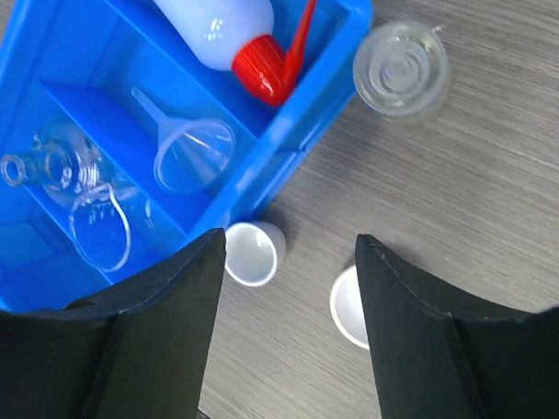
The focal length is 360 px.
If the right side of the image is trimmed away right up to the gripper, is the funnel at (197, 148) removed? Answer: no
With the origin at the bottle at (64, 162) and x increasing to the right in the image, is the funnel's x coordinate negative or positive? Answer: positive
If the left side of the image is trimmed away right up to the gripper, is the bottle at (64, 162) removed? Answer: yes
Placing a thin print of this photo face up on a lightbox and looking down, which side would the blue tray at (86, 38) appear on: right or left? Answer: left
